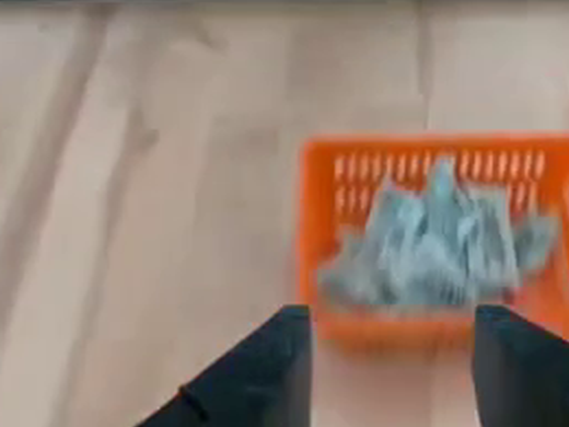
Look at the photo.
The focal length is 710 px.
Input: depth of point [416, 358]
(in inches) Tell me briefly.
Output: Relative to the camera, point [416, 358] sits at a depth of 14.4 inches.
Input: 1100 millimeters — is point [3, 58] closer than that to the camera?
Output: yes
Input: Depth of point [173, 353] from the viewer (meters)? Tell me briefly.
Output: The z-distance from the camera to point [173, 353] is 0.380 meters.
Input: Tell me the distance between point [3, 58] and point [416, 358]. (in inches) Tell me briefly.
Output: The Euclidean distance from point [3, 58] to point [416, 358] measures 14.8 inches.
